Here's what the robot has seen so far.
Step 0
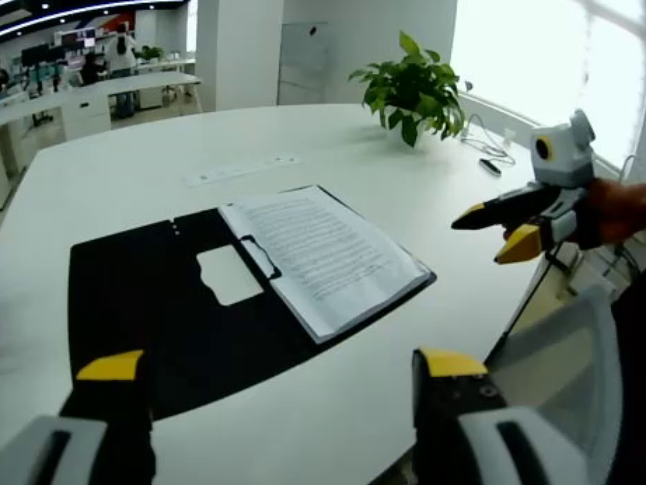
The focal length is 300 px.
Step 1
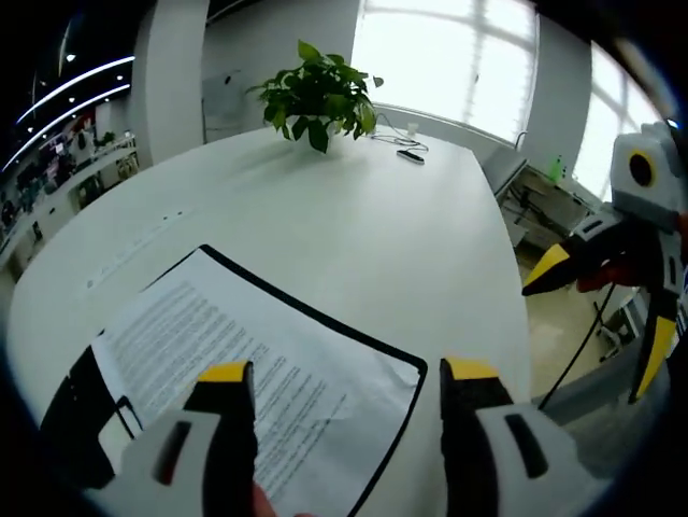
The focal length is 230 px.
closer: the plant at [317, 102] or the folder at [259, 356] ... The folder
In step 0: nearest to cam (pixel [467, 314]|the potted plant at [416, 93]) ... Pixel [467, 314]
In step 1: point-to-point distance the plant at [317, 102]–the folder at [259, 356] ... 62.6 centimetres
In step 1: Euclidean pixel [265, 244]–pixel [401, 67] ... 224.9 centimetres
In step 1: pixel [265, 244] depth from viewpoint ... 29.5 centimetres
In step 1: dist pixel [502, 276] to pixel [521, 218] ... 193.2 centimetres
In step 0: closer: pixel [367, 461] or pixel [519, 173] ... Pixel [367, 461]
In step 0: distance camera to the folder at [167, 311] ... 30.4 centimetres
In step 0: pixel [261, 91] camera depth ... 283.1 centimetres
